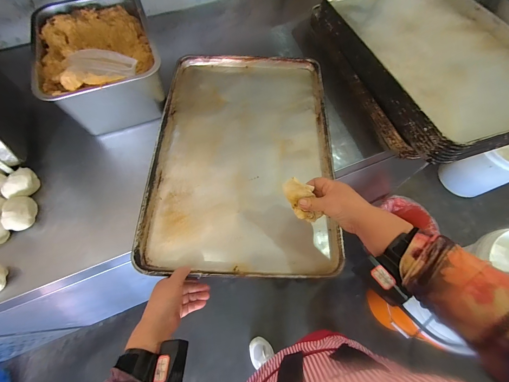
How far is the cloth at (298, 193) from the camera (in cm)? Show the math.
Edges: (291, 178), (315, 221)
Real size ≈ 8.7 cm
Apparent size = √((315 - 291)² + (221 - 178)²) = 49 px
Focal length ≈ 240 px
Distance from the camera = focal length × real size / apparent size = 240 × 8.7 / 49 = 42.6 cm
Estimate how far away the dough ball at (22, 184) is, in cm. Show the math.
Edges: (0, 187), (40, 186)
Real size ≈ 9.0 cm
Apparent size = √((40 - 0)² + (187 - 186)²) = 40 px
Distance from the camera = focal length × real size / apparent size = 240 × 9.0 / 40 = 54.0 cm
